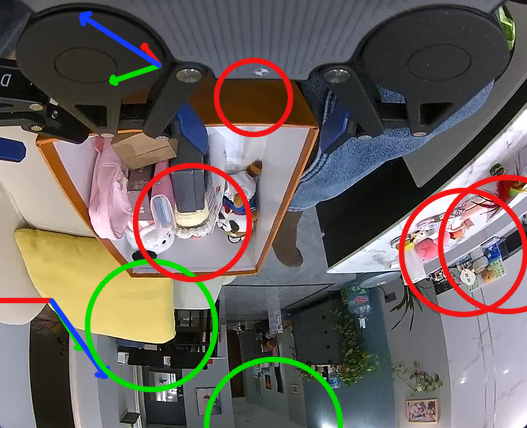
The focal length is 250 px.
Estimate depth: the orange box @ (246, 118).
From the viewpoint of this photo, the orange box @ (246, 118) is 178 mm away.

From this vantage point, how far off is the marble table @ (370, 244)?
The marble table @ (370, 244) lies at roughly 705 mm from the camera.

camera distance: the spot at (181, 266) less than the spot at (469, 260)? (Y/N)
Y.

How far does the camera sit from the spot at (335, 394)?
The spot at (335, 394) has a depth from the camera of 2806 mm.

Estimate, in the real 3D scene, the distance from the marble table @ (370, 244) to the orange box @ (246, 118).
The straight-line distance between the marble table @ (370, 244) and the orange box @ (246, 118) is 649 mm.

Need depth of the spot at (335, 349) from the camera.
The distance from the camera to the spot at (335, 349) is 2697 mm.

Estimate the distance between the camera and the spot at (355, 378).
The camera sees the spot at (355, 378) at a depth of 2484 mm.

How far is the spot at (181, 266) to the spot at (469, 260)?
Going straight from the spot at (181, 266) to the spot at (469, 260) covers 2030 mm.

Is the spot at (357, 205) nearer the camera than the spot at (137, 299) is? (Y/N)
N.

